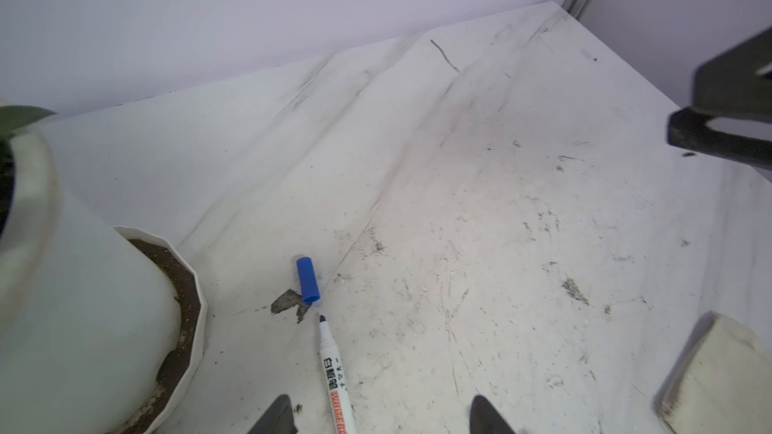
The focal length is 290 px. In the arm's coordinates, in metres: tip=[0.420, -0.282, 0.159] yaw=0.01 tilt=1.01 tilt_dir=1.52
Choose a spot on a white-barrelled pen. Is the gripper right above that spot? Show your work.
White-barrelled pen: pixel (338, 404)
Where the gripper would land: (369, 423)
Error right in the picture ≈ -0.022 m
Error up in the picture ≈ 0.011 m
Picture right, in the arm's axes = (cos(yaw), sin(yaw)) = (cos(0.01), sin(0.01)) = (1.000, 0.010)
Picture up, in the arm's axes = (-sin(yaw), cos(yaw)) = (-0.010, 1.000)
Move = error right × picture right + error up × picture up = -0.022 × (1.000, 0.010) + 0.011 × (-0.010, 1.000) = (-0.022, 0.011) m
Goal = tip + move = (0.420, -0.282) + (-0.022, 0.011) = (0.398, -0.271) m
Distance to move = √((-0.022)² + 0.011²) = 0.025 m
Lined up (within 0.02 m)? 0.025 ≥ 0.02, so no
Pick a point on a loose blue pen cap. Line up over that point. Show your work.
Loose blue pen cap: pixel (308, 285)
Where the gripper would land: (369, 423)
Error right in the picture ≈ -0.052 m
Error up in the picture ≈ 0.091 m
Picture right, in the arm's axes = (cos(yaw), sin(yaw)) = (cos(0.01), sin(0.01)) = (1.000, 0.010)
Picture up, in the arm's axes = (-sin(yaw), cos(yaw)) = (-0.010, 1.000)
Move = error right × picture right + error up × picture up = -0.052 × (1.000, 0.010) + 0.091 × (-0.010, 1.000) = (-0.053, 0.090) m
Goal = tip + move = (0.420, -0.282) + (-0.053, 0.090) = (0.367, -0.192) m
Distance to move = √((-0.053)² + 0.090²) = 0.104 m
Lined up before the move (within 0.02 m)? 0.104 ≥ 0.02, so no
